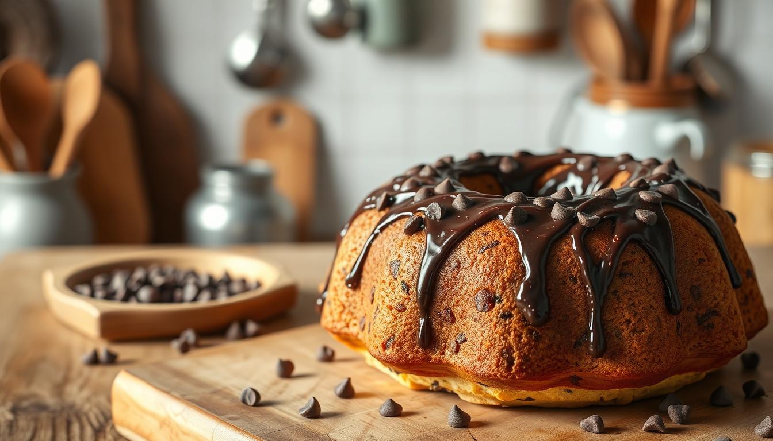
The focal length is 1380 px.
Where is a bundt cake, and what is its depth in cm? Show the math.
Location: (544, 279)
Edges: (330, 277), (754, 282)
Size in pixels = sqrt((754 - 330)**2 + (282 - 277)**2) = 424 px
Actual size ~ 24.1 cm
Depth = focal length * actual size / size in pixels = 1380 * 24.1 / 424 = 78.4 cm
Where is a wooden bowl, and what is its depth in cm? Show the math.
Location: (165, 313)
Edges: (47, 301), (295, 287)
Size in pixels = sqrt((295 - 47)**2 + (301 - 287)**2) = 248 px
Actual size ~ 17.5 cm
Depth = focal length * actual size / size in pixels = 1380 * 17.5 / 248 = 97.4 cm
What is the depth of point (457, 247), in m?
0.79
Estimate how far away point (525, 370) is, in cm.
76.1
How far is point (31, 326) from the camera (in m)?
0.99
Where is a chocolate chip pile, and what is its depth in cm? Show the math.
Location: (164, 286)
Edges: (74, 287), (260, 286)
Size in pixels = sqrt((260 - 74)**2 + (287 - 286)**2) = 186 px
Actual size ~ 13.6 cm
Depth = focal length * actual size / size in pixels = 1380 * 13.6 / 186 = 100.9 cm
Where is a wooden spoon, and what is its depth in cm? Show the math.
Location: (76, 112)
Edges: (58, 177), (90, 61)
Size in pixels = sqrt((90 - 58)**2 + (177 - 61)**2) = 120 px
Actual size ~ 11.7 cm
Depth = focal length * actual size / size in pixels = 1380 * 11.7 / 120 = 134.5 cm
